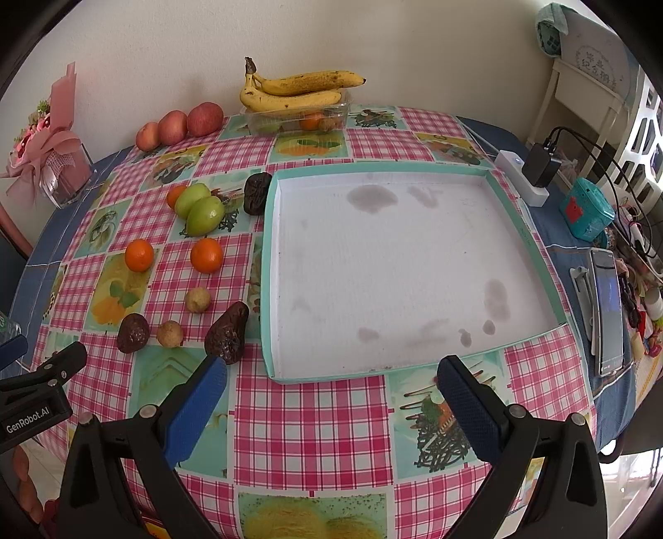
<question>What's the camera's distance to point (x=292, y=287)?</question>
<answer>approx. 9.1in</answer>
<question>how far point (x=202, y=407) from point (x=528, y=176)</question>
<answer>approx. 18.5in</answer>
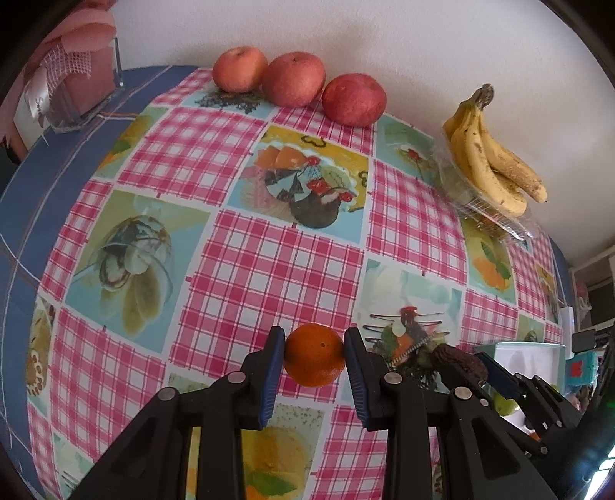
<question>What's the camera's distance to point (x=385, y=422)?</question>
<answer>approx. 2.4in</answer>
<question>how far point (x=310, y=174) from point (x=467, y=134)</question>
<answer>approx. 6.8in</answer>
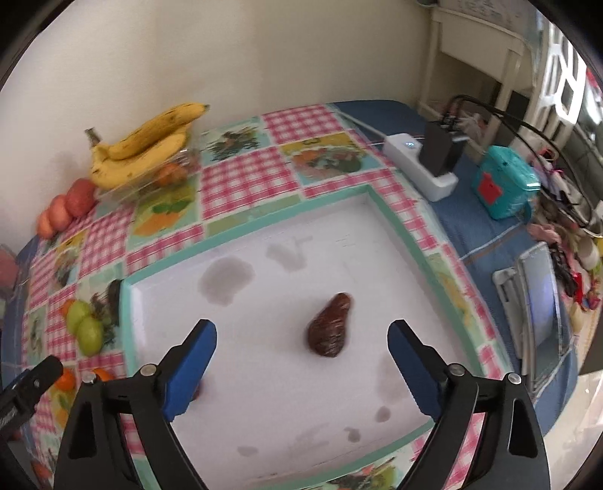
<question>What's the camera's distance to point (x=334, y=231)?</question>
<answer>approx. 9.3in</answer>
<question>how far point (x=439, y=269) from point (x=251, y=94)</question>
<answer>approx. 16.5in</answer>
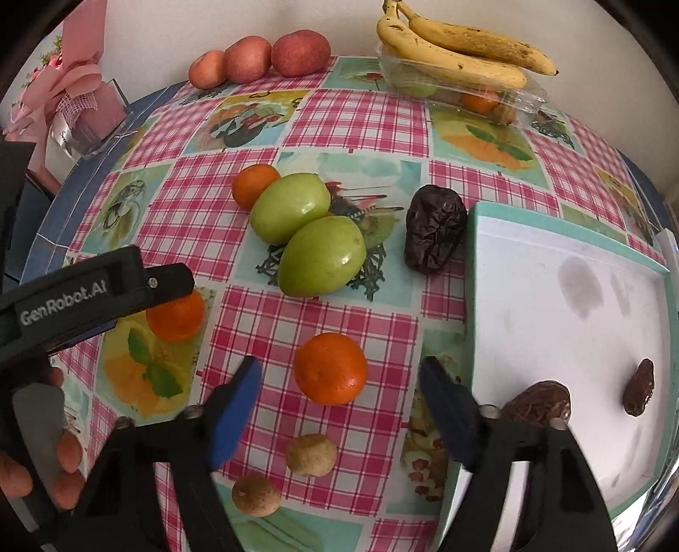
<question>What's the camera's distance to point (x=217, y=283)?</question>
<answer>approx. 6.4in</answer>
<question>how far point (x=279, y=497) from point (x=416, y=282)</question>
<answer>approx. 5.8in</answer>
